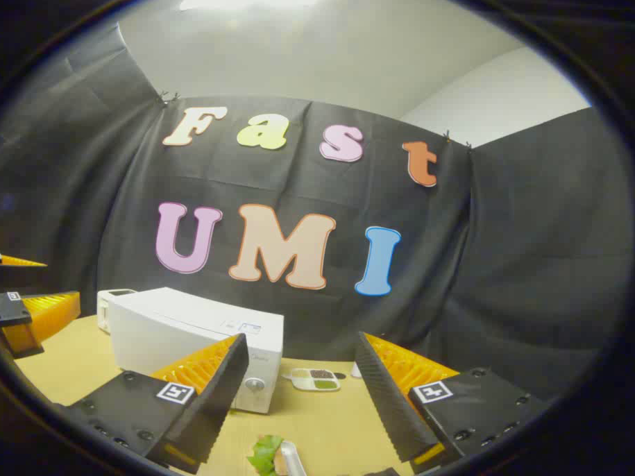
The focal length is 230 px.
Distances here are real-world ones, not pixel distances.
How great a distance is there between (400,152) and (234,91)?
198.1cm

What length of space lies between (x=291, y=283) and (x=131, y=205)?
2.709ft

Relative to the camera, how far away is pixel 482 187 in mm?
900

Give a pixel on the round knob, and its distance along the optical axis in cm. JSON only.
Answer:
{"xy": [254, 384], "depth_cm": 36.2}

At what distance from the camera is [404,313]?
883 mm

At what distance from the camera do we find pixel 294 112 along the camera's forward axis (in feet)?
3.162

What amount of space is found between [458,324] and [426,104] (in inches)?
92.03

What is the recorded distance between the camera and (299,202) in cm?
87.2

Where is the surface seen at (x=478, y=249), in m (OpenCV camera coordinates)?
(0.758, 0.056, 0.839)

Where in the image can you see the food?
(274, 461)

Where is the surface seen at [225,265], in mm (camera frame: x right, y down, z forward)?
(-349, 117, 783)

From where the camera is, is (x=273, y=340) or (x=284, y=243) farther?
(x=284, y=243)

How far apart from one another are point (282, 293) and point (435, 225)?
2.553 ft

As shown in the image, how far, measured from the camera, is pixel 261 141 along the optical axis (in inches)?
35.78

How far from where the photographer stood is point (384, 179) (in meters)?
0.957

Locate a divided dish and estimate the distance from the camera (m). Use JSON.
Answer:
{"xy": [314, 381], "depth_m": 0.601}

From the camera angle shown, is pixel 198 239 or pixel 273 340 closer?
pixel 273 340

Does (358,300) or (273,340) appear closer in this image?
(273,340)

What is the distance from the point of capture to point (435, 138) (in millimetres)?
1083

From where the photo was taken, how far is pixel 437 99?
1.570 meters
